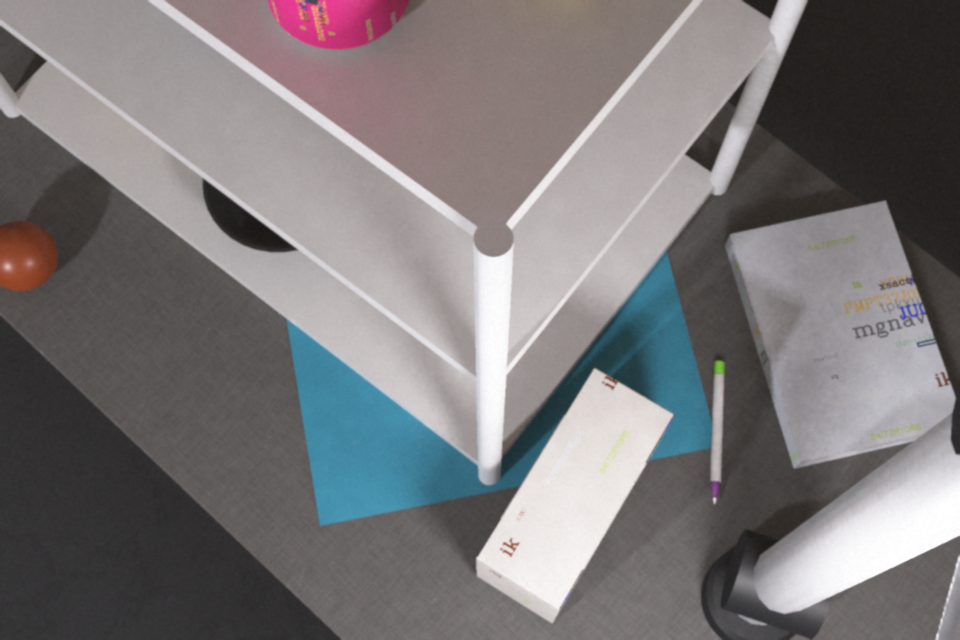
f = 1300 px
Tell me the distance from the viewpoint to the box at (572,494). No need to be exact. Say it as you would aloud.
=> Ninety-two centimetres
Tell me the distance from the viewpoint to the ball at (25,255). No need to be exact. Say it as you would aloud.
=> One hundred two centimetres
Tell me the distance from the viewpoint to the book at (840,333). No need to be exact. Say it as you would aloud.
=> One hundred three centimetres
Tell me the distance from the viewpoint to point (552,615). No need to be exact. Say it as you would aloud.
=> Ninety-four centimetres
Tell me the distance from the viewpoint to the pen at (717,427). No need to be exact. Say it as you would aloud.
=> One hundred two centimetres
